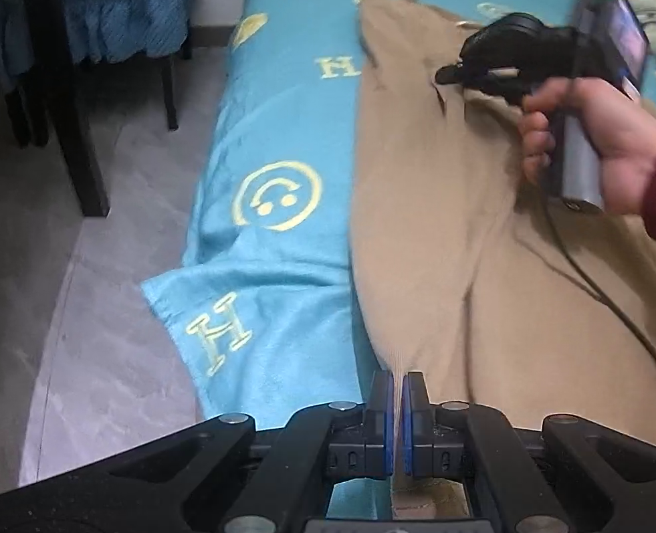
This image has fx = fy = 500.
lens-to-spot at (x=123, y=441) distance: 62 centimetres
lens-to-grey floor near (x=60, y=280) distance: 78 centimetres
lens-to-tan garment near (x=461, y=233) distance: 33 centimetres
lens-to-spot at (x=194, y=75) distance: 119 centimetres
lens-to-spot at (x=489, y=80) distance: 38 centimetres
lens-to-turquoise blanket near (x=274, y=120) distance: 45 centimetres
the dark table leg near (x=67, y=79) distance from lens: 66 centimetres
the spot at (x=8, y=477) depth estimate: 56 centimetres
